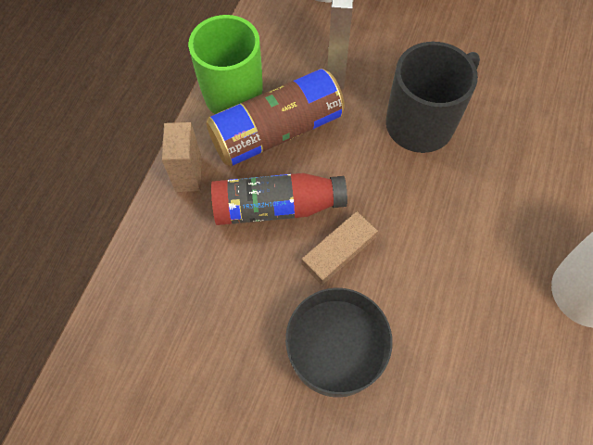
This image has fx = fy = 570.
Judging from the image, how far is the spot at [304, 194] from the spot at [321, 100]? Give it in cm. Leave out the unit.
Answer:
10.2
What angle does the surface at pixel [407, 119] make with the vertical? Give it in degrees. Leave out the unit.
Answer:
1
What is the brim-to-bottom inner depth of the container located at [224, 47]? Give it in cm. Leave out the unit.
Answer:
7.8
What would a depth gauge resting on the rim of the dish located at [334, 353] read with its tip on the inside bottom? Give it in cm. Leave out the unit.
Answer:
2.9
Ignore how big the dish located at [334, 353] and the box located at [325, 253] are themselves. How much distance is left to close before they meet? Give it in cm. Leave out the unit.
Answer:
1.6
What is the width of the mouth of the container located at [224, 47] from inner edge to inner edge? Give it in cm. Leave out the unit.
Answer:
6.0
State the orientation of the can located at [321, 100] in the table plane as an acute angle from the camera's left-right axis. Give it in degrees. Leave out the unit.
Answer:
28
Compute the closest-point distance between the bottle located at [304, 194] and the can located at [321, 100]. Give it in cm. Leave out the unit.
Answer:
2.0
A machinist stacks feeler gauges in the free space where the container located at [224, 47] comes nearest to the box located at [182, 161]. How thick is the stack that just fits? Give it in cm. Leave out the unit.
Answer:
5.0
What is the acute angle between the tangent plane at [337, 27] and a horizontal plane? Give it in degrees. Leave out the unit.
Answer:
90
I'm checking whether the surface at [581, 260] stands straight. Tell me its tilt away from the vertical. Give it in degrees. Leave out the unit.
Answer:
1
